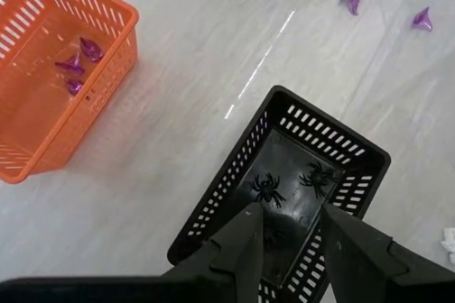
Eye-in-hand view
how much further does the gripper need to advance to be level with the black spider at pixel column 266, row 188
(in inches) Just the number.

5.9

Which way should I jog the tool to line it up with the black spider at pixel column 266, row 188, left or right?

left

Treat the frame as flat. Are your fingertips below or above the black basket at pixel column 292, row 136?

Below.

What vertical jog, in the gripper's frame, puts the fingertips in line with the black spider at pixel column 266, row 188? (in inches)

down by 2.2

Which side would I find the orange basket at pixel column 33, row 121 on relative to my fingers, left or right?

left

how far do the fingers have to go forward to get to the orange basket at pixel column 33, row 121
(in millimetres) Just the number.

151

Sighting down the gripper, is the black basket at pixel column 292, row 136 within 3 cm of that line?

Yes.

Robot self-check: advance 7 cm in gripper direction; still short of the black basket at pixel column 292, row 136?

Yes.

